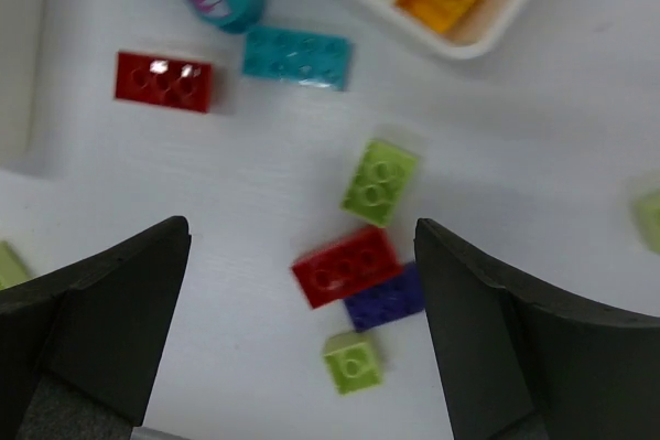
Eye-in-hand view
Q: In top-left-origin pixel coordinates, would checking whether the y of the lime green lego at column 387, row 167 is below the y of the red lego at column 357, row 263 numerically return true?
A: Yes
Q: Reading the image from its top edge downward, does the red lego at column 357, row 263 come before the lime green lego at column 387, row 167?
A: No
